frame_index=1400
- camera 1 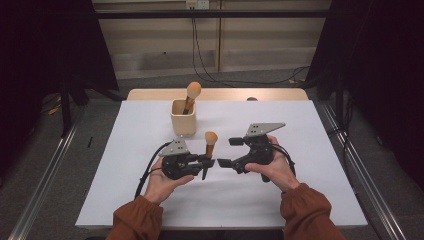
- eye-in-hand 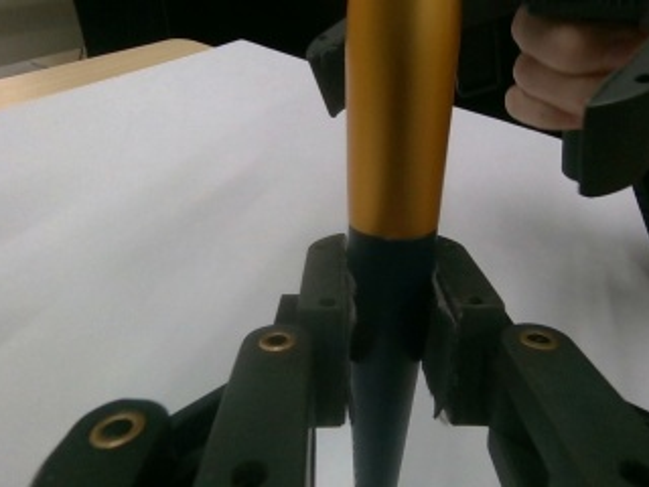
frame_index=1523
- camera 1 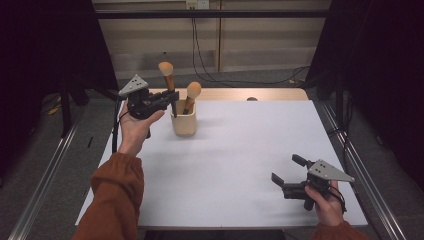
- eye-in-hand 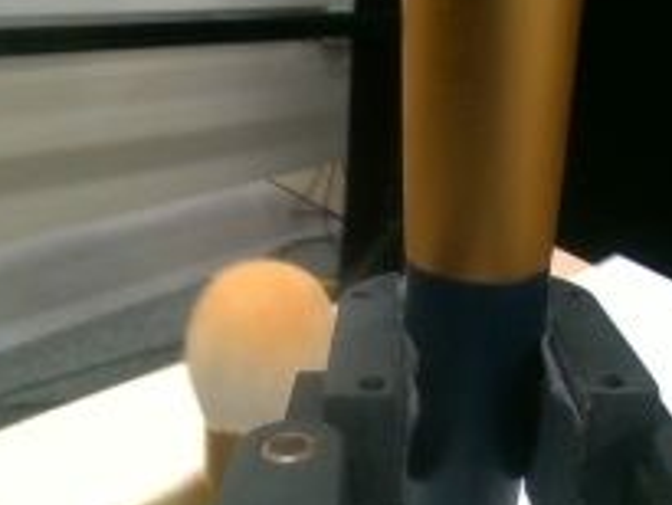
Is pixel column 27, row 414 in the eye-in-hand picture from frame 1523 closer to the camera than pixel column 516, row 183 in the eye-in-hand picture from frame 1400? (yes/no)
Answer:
no
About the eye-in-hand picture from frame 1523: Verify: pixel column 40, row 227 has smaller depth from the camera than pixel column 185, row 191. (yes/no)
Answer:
yes
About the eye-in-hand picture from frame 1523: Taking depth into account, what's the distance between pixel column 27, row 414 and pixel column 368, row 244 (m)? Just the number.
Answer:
0.756
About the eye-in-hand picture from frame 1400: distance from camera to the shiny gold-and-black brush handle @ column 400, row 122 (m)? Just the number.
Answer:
0.068
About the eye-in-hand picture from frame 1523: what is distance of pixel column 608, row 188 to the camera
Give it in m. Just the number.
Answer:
1.200
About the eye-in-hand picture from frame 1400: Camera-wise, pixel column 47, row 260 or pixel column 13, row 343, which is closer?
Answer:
pixel column 13, row 343
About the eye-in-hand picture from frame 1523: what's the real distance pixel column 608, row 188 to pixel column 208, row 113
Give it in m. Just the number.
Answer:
0.917
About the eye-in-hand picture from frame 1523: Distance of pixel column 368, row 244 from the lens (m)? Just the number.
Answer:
1.571
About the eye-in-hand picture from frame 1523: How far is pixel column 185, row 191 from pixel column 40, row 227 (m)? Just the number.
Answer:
0.349
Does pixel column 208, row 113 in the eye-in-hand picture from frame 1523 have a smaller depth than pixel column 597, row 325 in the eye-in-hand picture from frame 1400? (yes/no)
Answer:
no
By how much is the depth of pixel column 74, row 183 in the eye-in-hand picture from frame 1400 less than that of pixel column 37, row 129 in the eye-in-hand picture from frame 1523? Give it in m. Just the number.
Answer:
1.114
